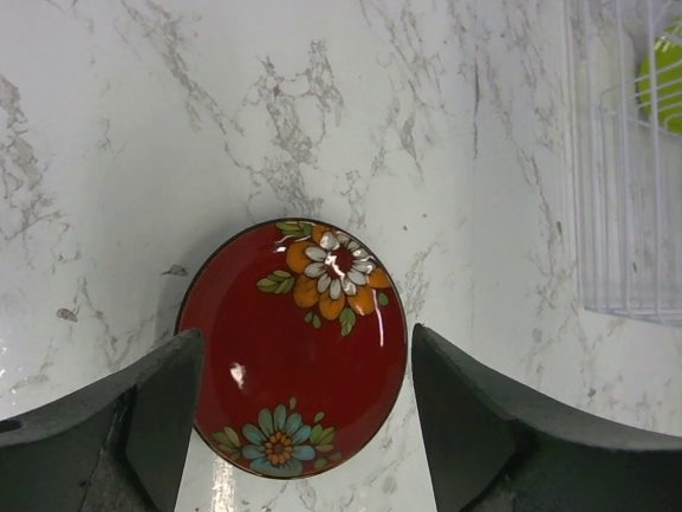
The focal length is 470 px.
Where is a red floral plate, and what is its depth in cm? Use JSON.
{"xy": [297, 310], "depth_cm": 29.7}
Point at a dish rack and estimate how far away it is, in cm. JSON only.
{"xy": [628, 153], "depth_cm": 49.8}
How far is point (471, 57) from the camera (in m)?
0.397
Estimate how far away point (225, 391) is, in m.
0.272
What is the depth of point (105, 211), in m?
0.257
